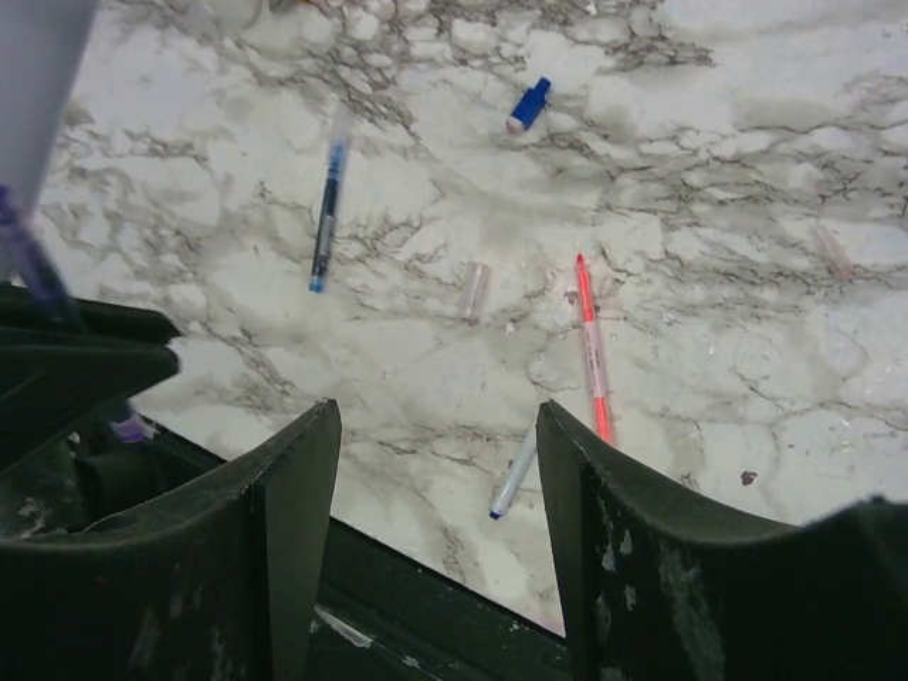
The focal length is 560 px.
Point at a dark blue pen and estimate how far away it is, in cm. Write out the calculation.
Position in the image: (338, 148)
Edges: (318, 290), (344, 106)
Size in the image = √((344 − 318)² + (290 − 106)²) = 186 px
Actual size ≈ 14.5 cm
Depth = focal length × actual size / size in the image = 560 × 14.5 / 186 = 43.7 cm
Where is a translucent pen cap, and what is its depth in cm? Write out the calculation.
Position in the image: (477, 270)
Edges: (467, 321), (480, 262)
Size in the image = √((480 − 467)² + (321 − 262)²) = 60 px
Actual size ≈ 4.1 cm
Depth = focal length × actual size / size in the image = 560 × 4.1 / 60 = 38.3 cm
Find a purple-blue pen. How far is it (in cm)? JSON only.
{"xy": [30, 258], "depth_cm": 15.2}
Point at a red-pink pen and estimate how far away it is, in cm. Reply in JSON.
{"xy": [590, 325], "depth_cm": 35.2}
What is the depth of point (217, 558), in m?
0.07
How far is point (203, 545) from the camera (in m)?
0.07
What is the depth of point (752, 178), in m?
0.34
